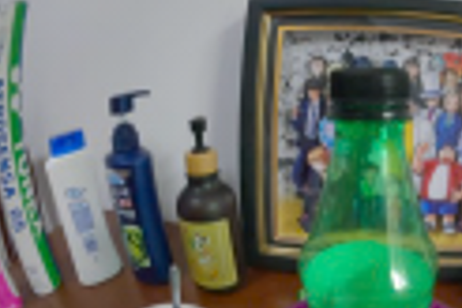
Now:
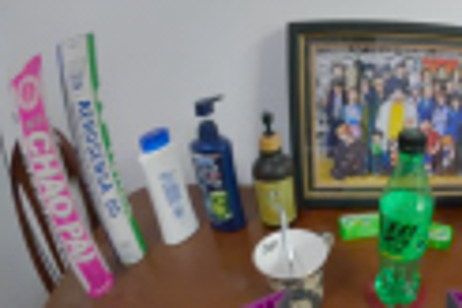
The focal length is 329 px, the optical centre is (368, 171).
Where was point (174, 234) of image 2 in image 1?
[87, 272]
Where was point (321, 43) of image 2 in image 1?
[294, 27]
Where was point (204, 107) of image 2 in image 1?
[122, 102]
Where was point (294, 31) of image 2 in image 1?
[257, 9]
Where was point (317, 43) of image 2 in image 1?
[288, 26]
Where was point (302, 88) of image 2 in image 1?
[262, 90]
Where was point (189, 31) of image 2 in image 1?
[147, 22]
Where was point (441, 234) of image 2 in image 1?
out of view
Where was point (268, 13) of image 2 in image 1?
out of view
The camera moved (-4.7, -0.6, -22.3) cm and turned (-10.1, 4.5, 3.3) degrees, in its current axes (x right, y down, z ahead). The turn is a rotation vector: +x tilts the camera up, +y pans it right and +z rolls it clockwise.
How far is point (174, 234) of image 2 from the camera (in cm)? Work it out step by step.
In image 1: (87, 272)
Lens distortion: too large to triangulate
Depth by eye ≈ 51.4 cm
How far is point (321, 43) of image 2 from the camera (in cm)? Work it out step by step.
In image 1: (294, 27)
Lens distortion: too large to triangulate
Depth by eye ≈ 54.6 cm
